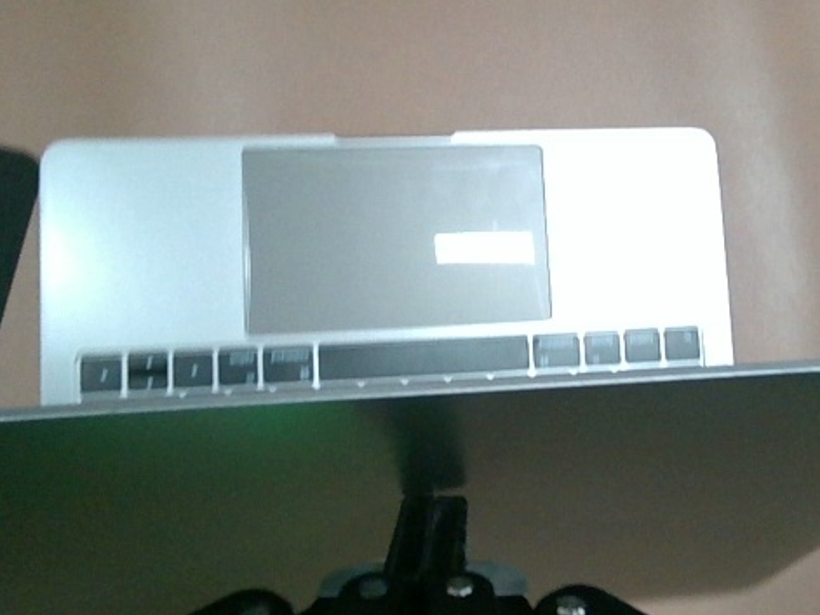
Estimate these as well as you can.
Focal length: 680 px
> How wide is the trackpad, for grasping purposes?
8.2 cm
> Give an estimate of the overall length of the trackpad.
13.3 cm
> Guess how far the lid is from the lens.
14.4 cm
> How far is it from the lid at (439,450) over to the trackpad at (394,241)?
16.8 cm
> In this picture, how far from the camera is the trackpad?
30.0 cm
